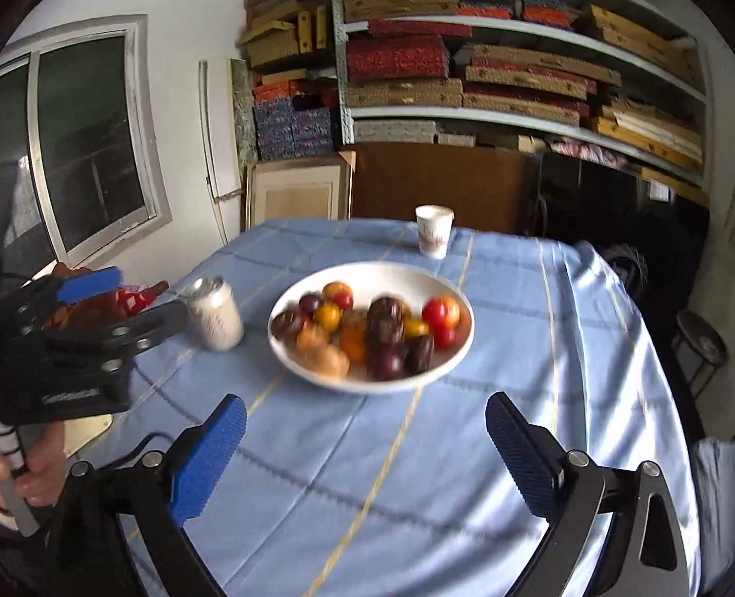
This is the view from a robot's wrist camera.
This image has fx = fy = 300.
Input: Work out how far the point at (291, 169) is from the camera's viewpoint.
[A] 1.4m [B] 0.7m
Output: A
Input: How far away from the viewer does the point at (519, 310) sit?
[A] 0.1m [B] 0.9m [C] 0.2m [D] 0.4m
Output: D
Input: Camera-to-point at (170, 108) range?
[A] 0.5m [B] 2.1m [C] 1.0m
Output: C
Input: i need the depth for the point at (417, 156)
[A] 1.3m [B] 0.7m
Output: A
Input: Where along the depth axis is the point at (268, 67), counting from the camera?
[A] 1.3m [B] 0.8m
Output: A
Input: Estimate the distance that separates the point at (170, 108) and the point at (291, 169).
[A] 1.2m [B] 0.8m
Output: B
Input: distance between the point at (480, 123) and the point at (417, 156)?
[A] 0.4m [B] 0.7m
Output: A
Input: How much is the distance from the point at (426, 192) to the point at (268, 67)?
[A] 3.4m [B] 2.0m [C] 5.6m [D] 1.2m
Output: D
